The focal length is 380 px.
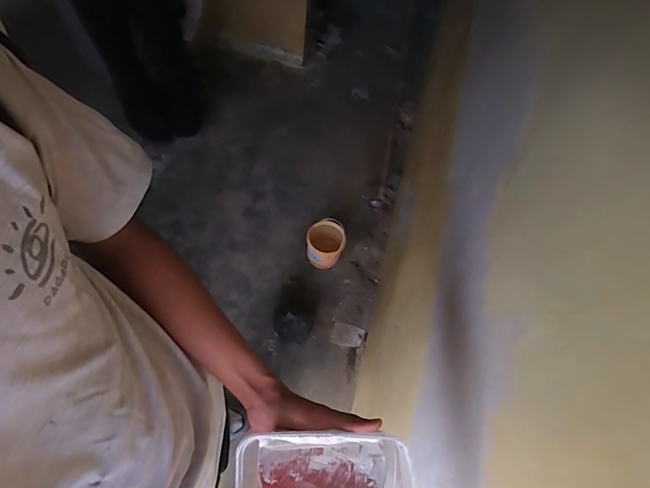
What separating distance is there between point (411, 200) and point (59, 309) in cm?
155.4

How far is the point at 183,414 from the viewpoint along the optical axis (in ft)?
1.27

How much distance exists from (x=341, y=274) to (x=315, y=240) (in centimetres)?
19.6

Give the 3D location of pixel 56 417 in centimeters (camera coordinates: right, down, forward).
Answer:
(-18.3, 11.8, 25.7)

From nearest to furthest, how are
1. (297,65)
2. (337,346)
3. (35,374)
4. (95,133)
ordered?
1. (35,374)
2. (95,133)
3. (337,346)
4. (297,65)

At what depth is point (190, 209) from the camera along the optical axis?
1562mm

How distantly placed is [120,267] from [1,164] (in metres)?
0.20

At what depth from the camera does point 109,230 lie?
0.35 metres

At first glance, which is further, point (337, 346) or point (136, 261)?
point (337, 346)

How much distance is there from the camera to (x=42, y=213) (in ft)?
0.73

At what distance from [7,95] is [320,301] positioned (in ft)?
4.44

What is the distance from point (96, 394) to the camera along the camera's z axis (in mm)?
288

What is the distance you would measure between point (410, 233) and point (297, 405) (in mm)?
1267

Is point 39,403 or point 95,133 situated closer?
point 39,403

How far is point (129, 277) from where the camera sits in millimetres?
388

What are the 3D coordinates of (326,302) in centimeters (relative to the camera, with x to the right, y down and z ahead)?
(0.5, 23.7, 152.5)

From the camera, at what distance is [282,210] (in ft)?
5.54

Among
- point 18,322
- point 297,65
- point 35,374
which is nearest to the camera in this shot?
point 18,322

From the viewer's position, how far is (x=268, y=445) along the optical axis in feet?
1.22

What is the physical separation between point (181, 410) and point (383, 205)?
4.727ft

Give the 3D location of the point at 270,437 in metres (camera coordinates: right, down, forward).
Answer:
(-0.054, 0.189, 0.370)

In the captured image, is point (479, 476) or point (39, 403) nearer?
point (39, 403)

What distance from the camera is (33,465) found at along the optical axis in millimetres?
241
